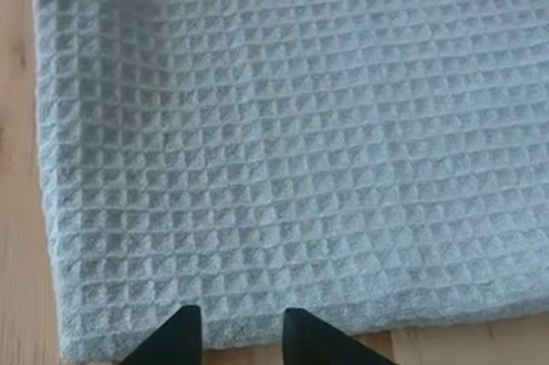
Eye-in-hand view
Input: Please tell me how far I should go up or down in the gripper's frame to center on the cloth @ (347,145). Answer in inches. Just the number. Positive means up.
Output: 1.2
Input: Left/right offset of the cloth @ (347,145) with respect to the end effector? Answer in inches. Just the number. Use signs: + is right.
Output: 1.6
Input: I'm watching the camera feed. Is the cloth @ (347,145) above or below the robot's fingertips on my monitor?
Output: above
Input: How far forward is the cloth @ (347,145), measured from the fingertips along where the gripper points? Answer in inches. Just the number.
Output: 3.1
